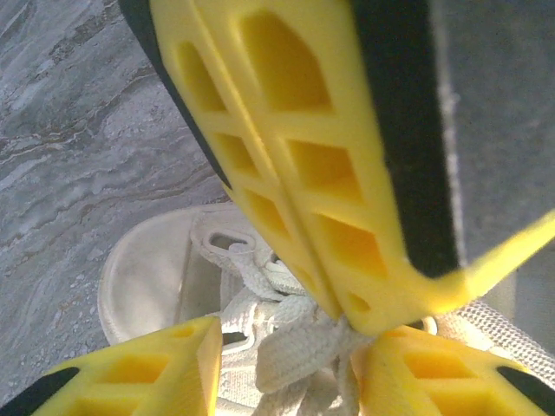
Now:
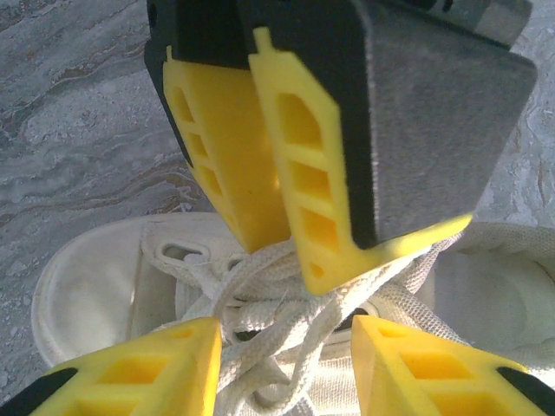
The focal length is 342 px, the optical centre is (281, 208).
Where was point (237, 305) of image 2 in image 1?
[277, 299]
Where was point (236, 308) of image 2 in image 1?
[275, 303]
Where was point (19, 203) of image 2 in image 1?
[98, 194]
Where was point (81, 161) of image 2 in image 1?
[149, 154]
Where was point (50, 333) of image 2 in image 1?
[111, 315]
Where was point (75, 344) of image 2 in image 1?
[129, 327]
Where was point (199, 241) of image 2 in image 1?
[246, 230]
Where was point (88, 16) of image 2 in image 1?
hidden
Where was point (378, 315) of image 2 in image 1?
[435, 325]
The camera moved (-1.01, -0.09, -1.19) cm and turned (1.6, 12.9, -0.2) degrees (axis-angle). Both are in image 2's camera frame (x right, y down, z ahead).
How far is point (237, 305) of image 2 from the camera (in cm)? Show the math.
In image 1: (277, 299)
Lens distortion: small
Without the rotation = (277, 299) rotated by (-1.6, -12.9, 0.2) degrees = (198, 312)
Disparity in x = 198 - 237 = -39 px
Pixels from centre = 198 - 281 = -83 px
Depth = (focal length * move right - pixels from centre * move ahead) / disparity = (342 * (-1.01) - (-83) * (-1.19)) / (-39) = (-345.42 - 98.77) / (-39) = -444.19 / (-39) = 11.4 cm
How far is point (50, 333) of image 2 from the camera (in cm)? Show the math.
In image 1: (111, 315)
Lens distortion: small
Without the rotation = (111, 315) rotated by (-1.6, -12.9, 0.2) degrees = (-2, 343)
Disparity in x = -2 - 50 = -52 px
Pixels from centre = -2 - 281 = -283 px
Depth = (focal length * move right - pixels from centre * move ahead) / disparity = (342 * (-1.01) - (-283) * (-1.19)) / (-52) = (-345.42 - 336.77) / (-52) = -682.19 / (-52) = 13.1 cm
